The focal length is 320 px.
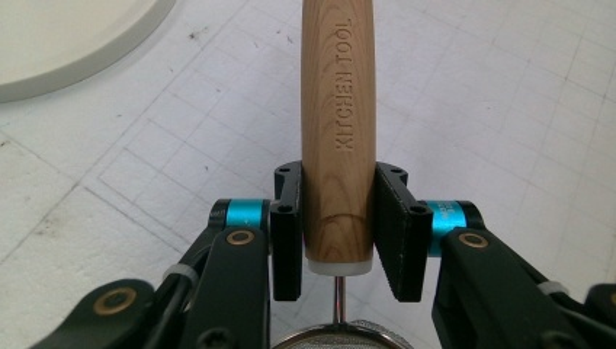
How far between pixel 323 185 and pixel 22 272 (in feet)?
0.474

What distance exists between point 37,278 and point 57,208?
32 mm

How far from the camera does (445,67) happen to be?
0.194 metres

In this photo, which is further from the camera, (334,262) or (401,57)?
(401,57)

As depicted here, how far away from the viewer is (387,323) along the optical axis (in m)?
0.140

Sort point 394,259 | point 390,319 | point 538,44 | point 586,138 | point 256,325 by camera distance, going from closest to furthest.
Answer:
point 256,325
point 394,259
point 390,319
point 586,138
point 538,44

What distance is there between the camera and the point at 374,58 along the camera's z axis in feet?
0.328

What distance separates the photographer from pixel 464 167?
0.558 feet

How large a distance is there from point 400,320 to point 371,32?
120mm

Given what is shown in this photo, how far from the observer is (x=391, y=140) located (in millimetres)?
174

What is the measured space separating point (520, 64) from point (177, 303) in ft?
0.757

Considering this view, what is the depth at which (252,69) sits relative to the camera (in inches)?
7.30

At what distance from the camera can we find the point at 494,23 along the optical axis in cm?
20.9

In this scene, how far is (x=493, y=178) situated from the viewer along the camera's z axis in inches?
6.64

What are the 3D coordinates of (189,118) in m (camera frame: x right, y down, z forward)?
(-0.065, -0.031, 0.172)

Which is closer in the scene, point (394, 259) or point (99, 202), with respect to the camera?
point (394, 259)

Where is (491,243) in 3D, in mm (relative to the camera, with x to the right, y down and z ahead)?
(41, 15, 70)
